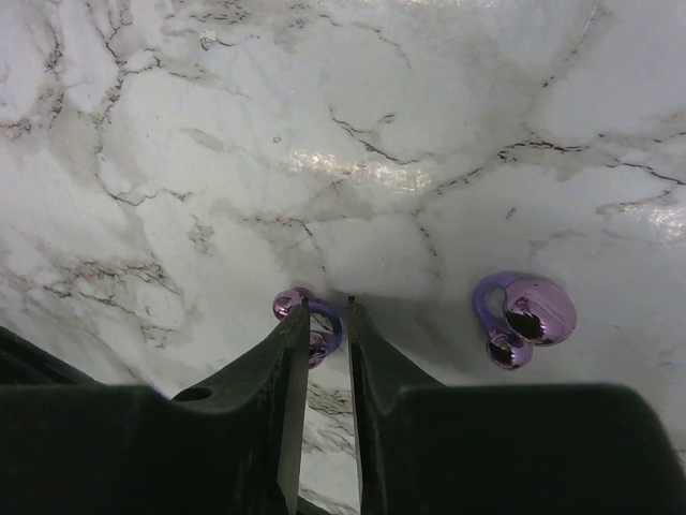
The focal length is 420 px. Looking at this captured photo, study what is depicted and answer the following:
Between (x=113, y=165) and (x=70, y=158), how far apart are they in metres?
0.031

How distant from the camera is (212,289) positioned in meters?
0.185

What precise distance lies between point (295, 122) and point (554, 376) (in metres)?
0.111

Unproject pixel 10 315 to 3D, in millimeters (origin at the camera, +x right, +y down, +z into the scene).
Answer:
(-251, 42, 311)

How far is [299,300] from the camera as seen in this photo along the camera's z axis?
0.157 meters

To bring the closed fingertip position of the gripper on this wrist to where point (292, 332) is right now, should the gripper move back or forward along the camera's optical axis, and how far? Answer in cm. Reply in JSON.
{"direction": "back", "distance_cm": 3.2}

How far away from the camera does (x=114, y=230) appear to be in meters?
0.201

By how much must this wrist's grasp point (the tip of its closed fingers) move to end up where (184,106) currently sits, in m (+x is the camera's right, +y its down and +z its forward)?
(-0.051, -0.074, 0.000)

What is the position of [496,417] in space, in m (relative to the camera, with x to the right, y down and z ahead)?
(0.012, 0.012, 0.032)

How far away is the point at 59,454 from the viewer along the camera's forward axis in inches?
1.22

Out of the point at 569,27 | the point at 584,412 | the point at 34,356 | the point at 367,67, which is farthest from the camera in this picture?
the point at 34,356

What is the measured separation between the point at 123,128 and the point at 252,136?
0.215 feet

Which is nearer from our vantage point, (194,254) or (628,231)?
(628,231)

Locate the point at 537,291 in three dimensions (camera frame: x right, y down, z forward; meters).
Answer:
(0.050, 0.008, 0.109)

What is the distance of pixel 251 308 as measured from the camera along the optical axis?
17.8 cm

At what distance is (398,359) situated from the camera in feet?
0.310

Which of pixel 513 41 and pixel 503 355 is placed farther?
pixel 503 355

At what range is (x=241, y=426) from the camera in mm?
53

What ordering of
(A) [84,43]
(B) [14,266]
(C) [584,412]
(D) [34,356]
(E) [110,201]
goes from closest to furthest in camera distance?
1. (C) [584,412]
2. (A) [84,43]
3. (E) [110,201]
4. (B) [14,266]
5. (D) [34,356]

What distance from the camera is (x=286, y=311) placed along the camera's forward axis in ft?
0.529

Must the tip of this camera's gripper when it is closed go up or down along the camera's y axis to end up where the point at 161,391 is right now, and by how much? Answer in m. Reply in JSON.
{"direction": "down", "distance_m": 0.058}

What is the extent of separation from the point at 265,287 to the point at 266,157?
5.3 cm

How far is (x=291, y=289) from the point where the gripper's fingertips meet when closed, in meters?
0.022

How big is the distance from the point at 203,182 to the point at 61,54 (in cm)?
8.1

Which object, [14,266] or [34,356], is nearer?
[14,266]

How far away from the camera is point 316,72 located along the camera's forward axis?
121mm

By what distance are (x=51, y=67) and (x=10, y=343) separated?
25.7 centimetres
